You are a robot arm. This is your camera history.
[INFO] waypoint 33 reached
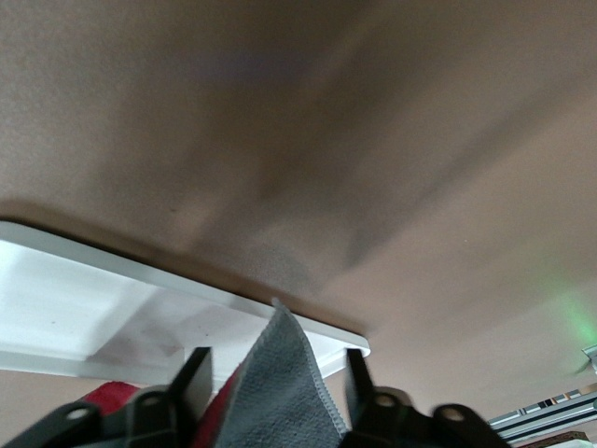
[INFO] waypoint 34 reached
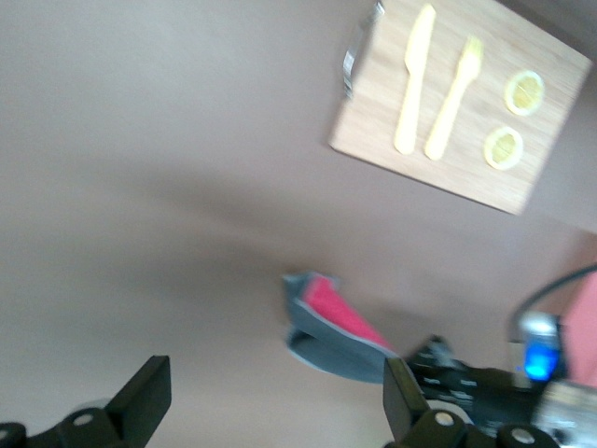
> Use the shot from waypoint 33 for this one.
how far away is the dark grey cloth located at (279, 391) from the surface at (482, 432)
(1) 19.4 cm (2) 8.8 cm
2
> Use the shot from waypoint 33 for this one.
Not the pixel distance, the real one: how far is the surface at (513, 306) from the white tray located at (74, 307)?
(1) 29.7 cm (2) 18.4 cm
1
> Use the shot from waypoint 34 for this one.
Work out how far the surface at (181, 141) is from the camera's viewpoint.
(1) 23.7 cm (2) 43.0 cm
2
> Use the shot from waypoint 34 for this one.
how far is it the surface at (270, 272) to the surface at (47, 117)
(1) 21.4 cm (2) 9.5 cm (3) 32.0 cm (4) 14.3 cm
3
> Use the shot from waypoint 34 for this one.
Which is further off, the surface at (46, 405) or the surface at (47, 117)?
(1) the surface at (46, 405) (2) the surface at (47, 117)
1
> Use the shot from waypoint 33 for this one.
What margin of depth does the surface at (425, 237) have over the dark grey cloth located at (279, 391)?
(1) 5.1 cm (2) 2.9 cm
2
